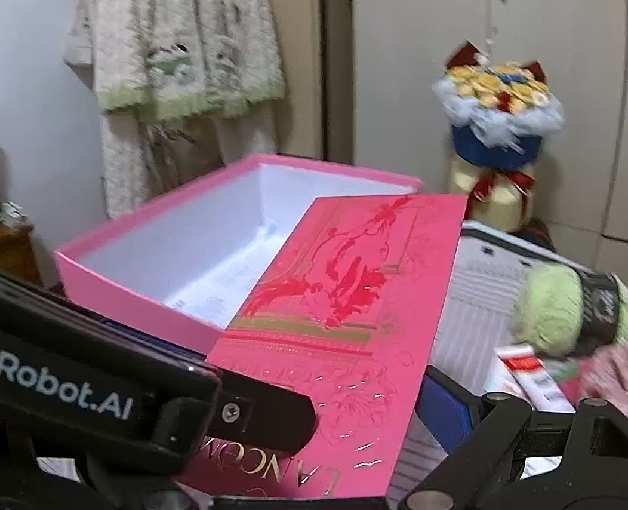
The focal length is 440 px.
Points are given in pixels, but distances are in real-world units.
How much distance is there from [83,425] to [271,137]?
56.33 inches

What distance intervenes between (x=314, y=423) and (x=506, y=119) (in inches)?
31.01

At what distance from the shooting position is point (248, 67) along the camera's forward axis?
1.198 meters

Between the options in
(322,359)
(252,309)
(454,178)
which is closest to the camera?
(322,359)

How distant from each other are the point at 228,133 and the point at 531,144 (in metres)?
0.913

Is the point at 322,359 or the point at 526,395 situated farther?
the point at 526,395

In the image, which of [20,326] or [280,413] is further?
[280,413]

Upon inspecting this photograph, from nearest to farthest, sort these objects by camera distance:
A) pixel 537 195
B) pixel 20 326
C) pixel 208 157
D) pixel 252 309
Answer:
pixel 20 326
pixel 252 309
pixel 537 195
pixel 208 157

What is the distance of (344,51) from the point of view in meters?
1.256

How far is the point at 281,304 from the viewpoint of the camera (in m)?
0.174

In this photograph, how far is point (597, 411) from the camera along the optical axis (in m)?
0.081

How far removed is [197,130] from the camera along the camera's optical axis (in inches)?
59.01

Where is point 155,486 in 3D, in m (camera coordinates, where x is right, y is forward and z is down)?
(-0.025, 0.060, 0.036)

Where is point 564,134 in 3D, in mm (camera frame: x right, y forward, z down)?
(616, 942, -300)

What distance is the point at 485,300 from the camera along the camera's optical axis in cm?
45.5

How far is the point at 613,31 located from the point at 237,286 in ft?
3.343

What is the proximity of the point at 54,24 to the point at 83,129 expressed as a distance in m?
0.435

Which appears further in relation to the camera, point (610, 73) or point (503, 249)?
point (610, 73)

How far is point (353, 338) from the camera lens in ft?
0.490

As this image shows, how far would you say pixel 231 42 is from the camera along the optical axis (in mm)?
1157

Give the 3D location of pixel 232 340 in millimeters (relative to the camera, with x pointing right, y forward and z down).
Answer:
(-31, 168, 33)

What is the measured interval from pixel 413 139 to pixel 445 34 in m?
0.295

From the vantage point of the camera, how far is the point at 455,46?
97.9 centimetres
